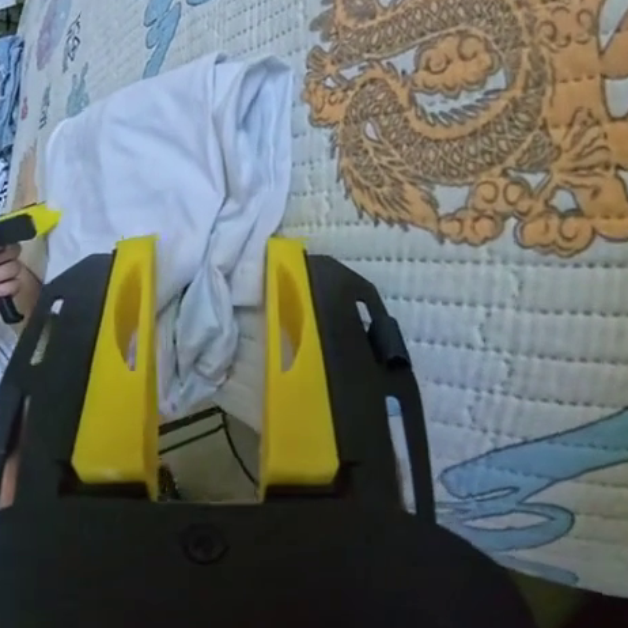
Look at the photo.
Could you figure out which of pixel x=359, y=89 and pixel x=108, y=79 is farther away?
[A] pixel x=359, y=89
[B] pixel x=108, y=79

B

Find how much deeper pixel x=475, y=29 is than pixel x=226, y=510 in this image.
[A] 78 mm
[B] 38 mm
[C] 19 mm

B

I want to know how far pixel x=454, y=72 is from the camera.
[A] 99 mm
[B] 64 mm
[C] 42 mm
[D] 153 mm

A

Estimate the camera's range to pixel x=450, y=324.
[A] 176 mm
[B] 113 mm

B

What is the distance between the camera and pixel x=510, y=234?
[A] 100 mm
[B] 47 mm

A

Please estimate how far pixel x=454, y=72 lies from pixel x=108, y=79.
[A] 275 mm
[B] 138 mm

A

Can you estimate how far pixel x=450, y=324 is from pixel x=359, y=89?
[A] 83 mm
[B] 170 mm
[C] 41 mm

A

